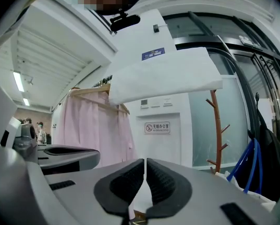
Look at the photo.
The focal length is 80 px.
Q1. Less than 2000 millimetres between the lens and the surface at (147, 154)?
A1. yes

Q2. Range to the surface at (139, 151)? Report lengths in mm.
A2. The surface at (139, 151) sits about 748 millimetres away.

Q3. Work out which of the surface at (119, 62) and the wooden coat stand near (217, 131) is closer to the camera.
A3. The wooden coat stand near (217, 131).

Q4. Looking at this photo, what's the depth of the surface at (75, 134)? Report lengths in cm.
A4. Roughly 26.6 centimetres.

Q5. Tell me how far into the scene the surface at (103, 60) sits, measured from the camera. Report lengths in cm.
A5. About 126.1 centimetres from the camera.

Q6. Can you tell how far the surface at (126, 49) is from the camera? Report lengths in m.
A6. The surface at (126, 49) sits about 1.193 metres away.

